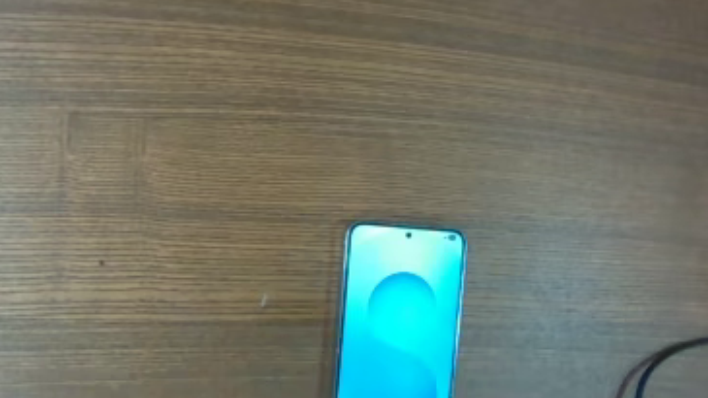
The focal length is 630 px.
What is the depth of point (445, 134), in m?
0.357
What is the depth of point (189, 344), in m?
0.329
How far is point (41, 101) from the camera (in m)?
0.307
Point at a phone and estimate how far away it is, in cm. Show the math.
Position in the image: (404, 270)
Edge pixels: (338, 352), (454, 362)
Size in the image = √((454 - 338)² + (362 - 352)²) = 116 px
Actual size ≈ 6.8 cm
Distance from the camera = focal length · actual size / size in the image = 630 · 6.8 / 116 = 36.9 cm
